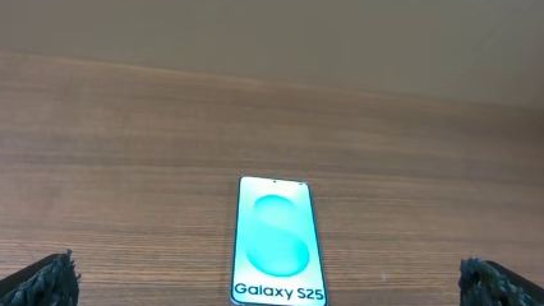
Question: Point (326, 242) is how far from the camera (meters)? A rough figure will do. Reply in plain English.
Answer: The camera is 0.35 metres from point (326, 242).

Question: I'd like the distance from the camera to point (450, 203). I need it in meters. A rough figure will do. Reply in plain English.
Answer: Maybe 0.44 metres.

Question: ok so point (307, 291) and point (324, 26), which one is further away from the camera in this shot
Reply in plain English.
Answer: Point (324, 26) is deeper.

